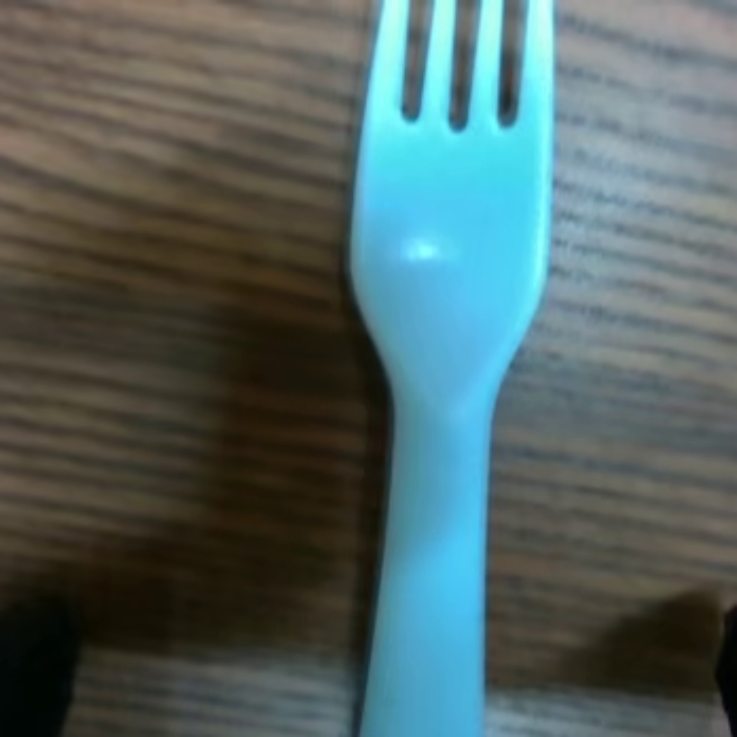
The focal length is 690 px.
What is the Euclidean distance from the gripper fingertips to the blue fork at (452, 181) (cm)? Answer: About 6.0cm straight-line.
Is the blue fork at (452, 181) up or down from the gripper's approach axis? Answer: Move up.
